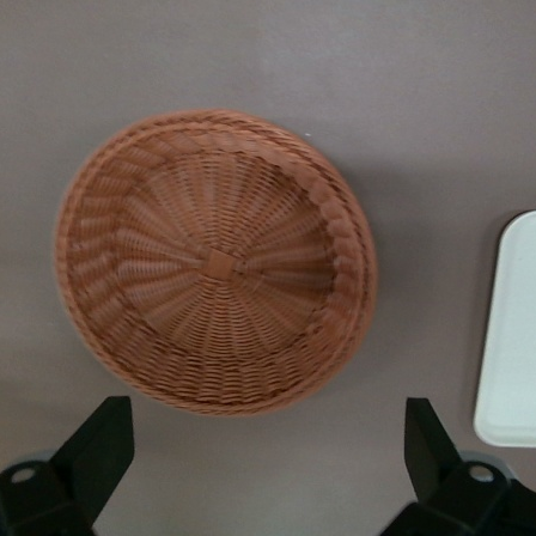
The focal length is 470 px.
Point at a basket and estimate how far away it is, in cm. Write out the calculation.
Position in the image: (214, 260)
Edge pixels: (55, 262), (375, 262)
Size in the image = 375 - 55 = 320 px
True size: about 28.8 cm
Distance from the camera = focal length * true size / size in the image = 470 * 28.8 / 320 = 42.3 cm
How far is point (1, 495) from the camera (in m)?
0.098
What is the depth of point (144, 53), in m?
0.413
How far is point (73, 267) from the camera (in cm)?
42.9
